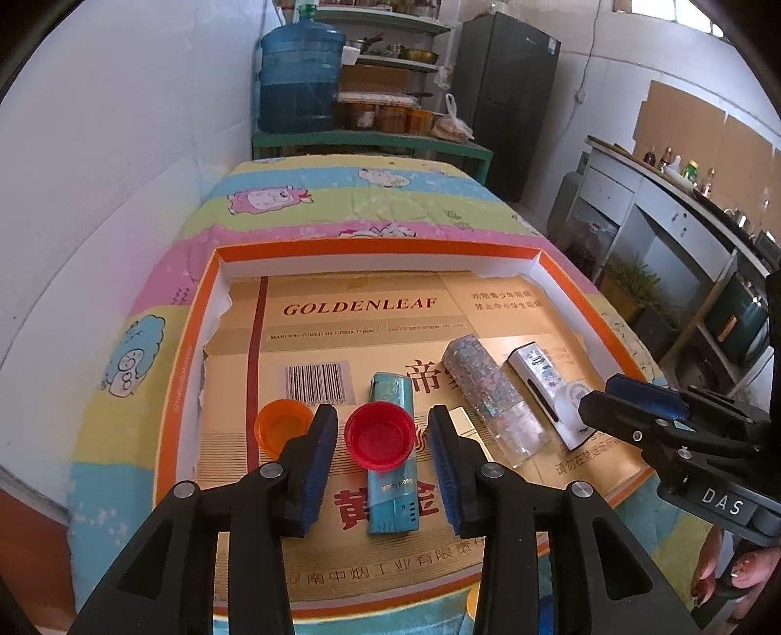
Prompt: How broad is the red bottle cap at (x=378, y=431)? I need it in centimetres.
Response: 3.0 cm

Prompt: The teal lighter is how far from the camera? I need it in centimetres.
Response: 11.7 cm

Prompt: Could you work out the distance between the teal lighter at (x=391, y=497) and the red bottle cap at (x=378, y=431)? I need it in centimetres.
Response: 3.0 cm

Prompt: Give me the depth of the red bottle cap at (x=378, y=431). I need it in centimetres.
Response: 12.8 cm

